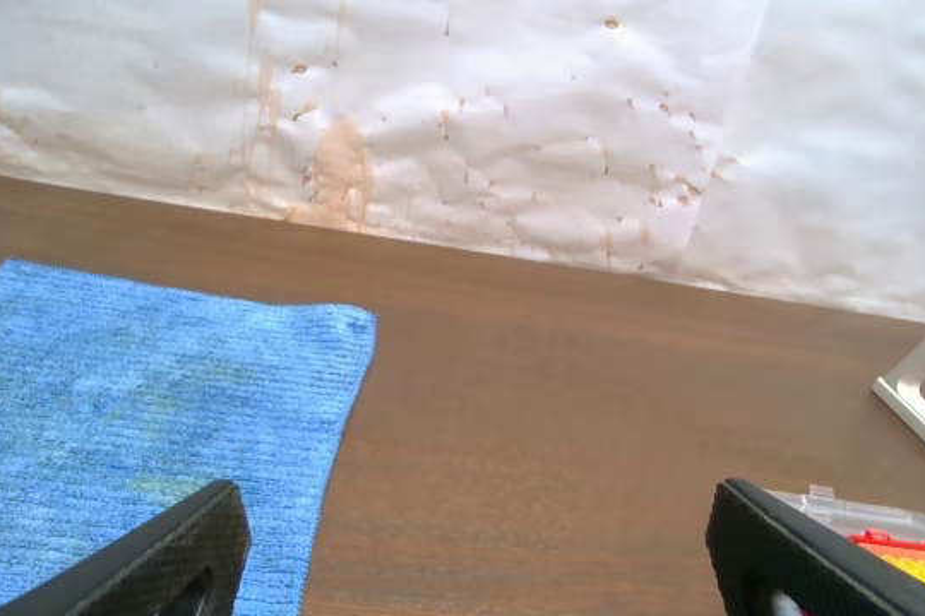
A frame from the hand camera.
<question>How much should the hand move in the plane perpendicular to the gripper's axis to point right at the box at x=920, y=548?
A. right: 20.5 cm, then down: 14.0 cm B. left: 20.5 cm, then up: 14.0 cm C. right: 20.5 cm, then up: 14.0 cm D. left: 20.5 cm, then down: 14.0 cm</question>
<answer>A</answer>
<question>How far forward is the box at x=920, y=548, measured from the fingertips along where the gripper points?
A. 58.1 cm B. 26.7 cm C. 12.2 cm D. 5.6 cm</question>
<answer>C</answer>
